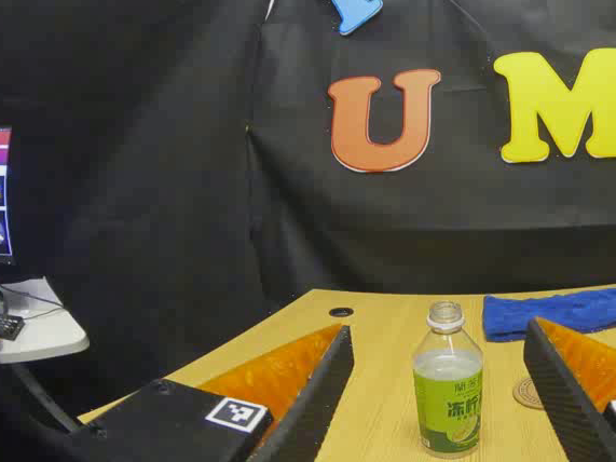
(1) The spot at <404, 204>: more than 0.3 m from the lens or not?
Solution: yes
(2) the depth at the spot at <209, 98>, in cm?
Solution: Around 86.2 cm.
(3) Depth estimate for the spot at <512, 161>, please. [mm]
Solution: About 622 mm from the camera.
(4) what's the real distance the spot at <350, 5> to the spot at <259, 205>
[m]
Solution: About 0.712 m, straight-line.
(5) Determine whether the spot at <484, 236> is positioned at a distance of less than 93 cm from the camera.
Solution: yes
